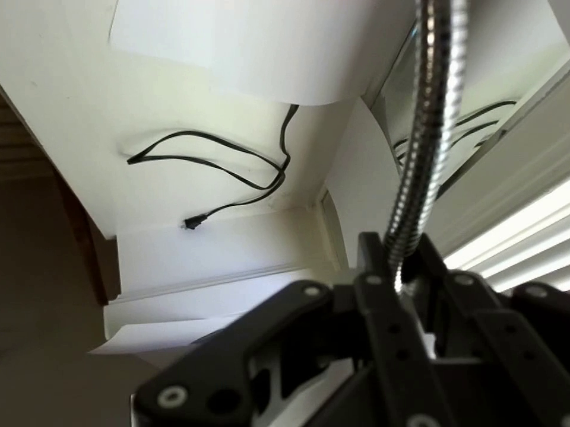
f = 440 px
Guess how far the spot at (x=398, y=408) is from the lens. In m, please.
around 0.070m
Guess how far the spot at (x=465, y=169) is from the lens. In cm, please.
around 42.4cm
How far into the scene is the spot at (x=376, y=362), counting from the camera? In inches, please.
around 3.4in
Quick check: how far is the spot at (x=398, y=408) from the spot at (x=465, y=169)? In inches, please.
around 15.6in
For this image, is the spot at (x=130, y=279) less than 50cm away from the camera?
no
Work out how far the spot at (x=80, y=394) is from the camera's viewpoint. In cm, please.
around 150.9cm
